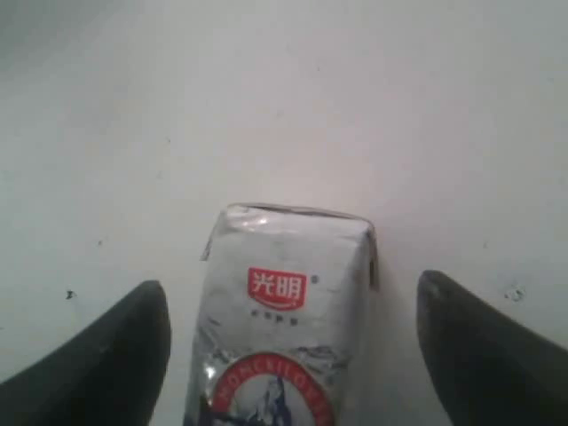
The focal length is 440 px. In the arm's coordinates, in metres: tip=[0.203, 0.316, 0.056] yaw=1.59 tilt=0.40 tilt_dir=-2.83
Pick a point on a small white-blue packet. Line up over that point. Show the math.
Small white-blue packet: at (288, 311)
Going straight down, the gripper lands at: (288, 317)
Error right in the picture: about 0.000 m
Error up in the picture: about 0.003 m
Picture right, in the arm's axes = (cos(yaw), sin(yaw)) = (cos(1.59), sin(1.59)) = (-0.019, 1.000)
Picture up, in the arm's axes = (-sin(yaw), cos(yaw)) = (-1.000, -0.019)
Move = error right * picture right + error up * picture up = 0.000 * (-0.019, 1.000) + 0.003 * (-1.000, -0.019) = (-0.003, 0.000) m
New position = tip + move = (0.203, 0.316) + (-0.003, 0.000) = (0.200, 0.316) m
Distance to move = sqrt((-0.003)^2 + 0.000^2) = 0.003 m
Lined up to begin with (within 0.02 m)? 0.003 < 0.02, so yes
